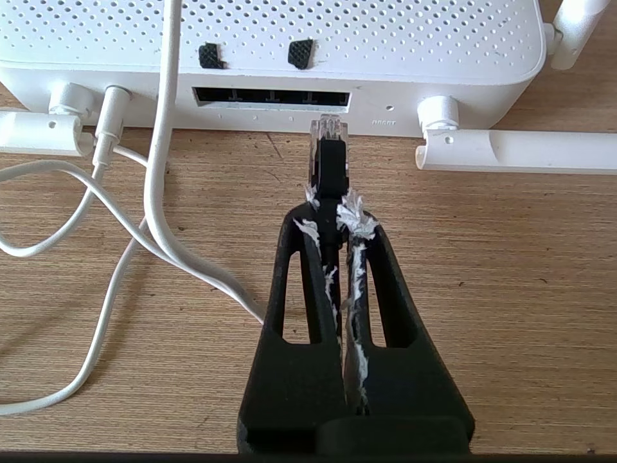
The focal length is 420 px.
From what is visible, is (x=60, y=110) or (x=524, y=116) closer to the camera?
(x=60, y=110)

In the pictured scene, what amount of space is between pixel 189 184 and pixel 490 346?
0.406 ft

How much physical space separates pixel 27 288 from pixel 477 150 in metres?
0.163

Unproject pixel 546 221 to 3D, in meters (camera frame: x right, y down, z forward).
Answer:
(0.089, -0.004, 0.158)

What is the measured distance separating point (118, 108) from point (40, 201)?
5.0cm

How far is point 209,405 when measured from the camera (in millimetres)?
133

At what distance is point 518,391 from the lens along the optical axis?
13.8 cm

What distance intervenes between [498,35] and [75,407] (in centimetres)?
18.6

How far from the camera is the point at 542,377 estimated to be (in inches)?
5.48

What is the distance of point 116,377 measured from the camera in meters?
0.135

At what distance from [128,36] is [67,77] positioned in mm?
26

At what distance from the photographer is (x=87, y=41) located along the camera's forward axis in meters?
0.139

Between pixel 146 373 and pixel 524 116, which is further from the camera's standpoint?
pixel 524 116

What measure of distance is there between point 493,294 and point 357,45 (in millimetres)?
98

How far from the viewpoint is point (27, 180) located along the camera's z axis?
0.160 m

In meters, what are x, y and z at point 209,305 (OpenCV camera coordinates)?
(-0.035, 0.026, 0.144)

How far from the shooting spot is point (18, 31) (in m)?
0.140

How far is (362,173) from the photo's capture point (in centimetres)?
16.4

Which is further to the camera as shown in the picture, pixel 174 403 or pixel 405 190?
pixel 405 190

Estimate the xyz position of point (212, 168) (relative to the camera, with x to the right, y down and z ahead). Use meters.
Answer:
(-0.038, -0.025, 0.163)

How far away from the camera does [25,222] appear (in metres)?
0.153
